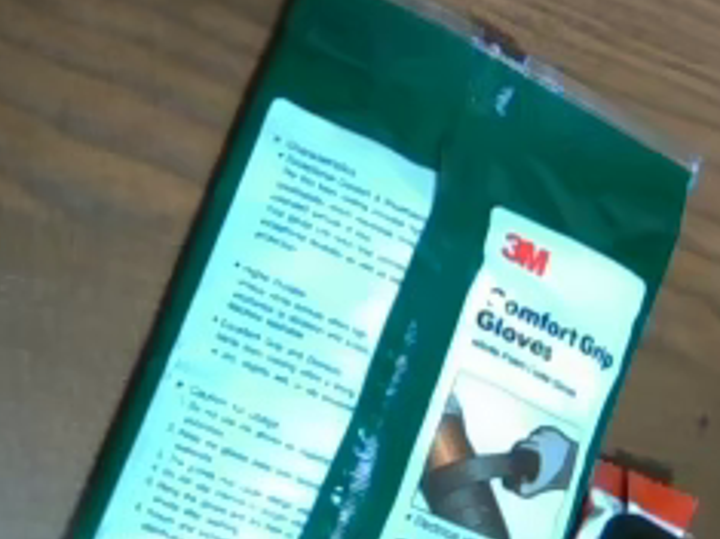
Operator: Is the spot at pixel 304,473 nearer the camera than the spot at pixel 718,457 is? Reply YES or NO.
Robot: YES
Operator: In the actual world, the spot at pixel 261,289 is how far from the spot at pixel 304,473? Roughly is fine.
Robot: 49 millimeters
Operator: Tell me the distance between the spot at pixel 255,323 and the spot at pixel 243,173. Roughly is fine.
Robot: 39 millimeters
